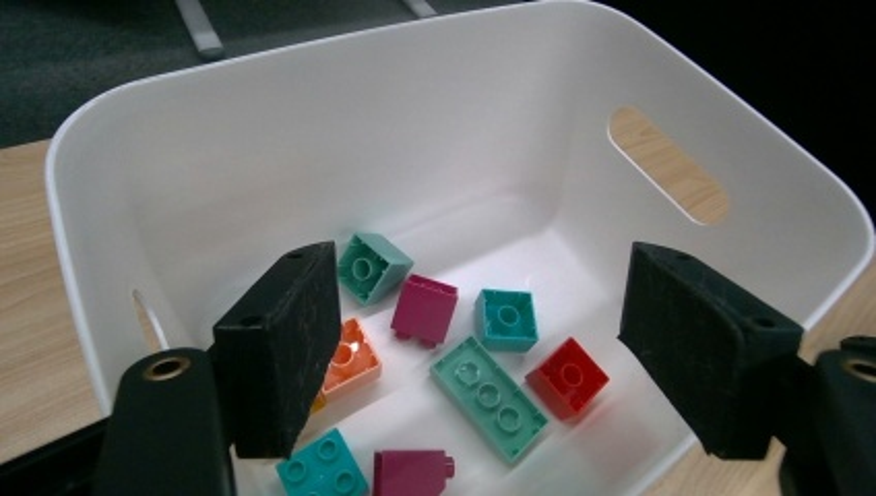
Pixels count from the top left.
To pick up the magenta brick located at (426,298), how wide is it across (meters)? 0.030 meters.
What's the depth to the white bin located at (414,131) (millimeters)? 245 millimeters.
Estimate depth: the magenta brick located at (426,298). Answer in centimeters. 25.2 centimeters.
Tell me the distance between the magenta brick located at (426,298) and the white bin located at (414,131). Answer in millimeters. 93 millimeters.
